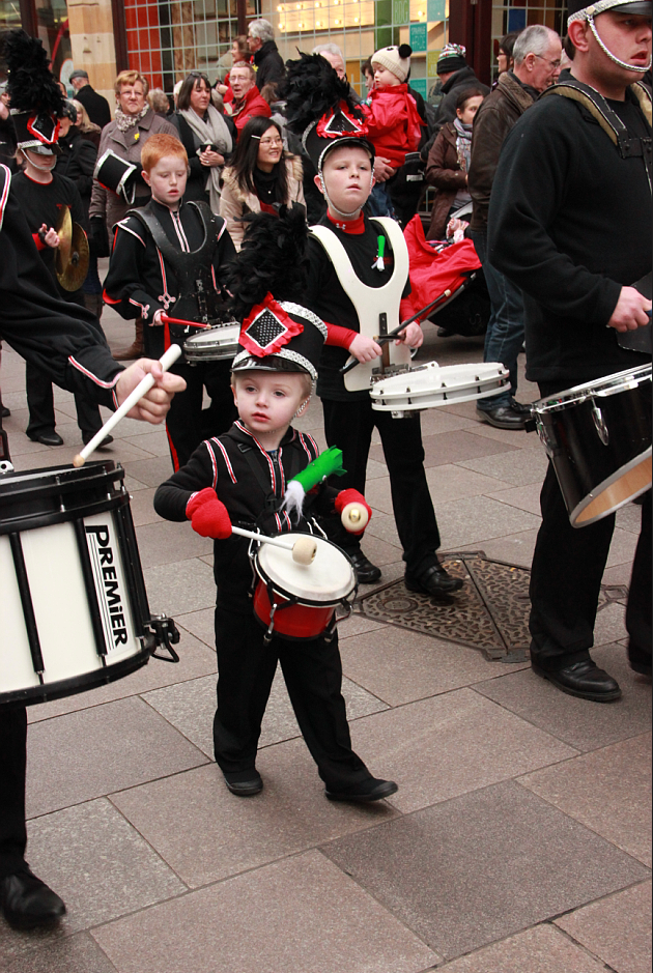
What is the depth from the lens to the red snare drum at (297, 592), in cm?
282.6
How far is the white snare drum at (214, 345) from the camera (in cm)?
519.5
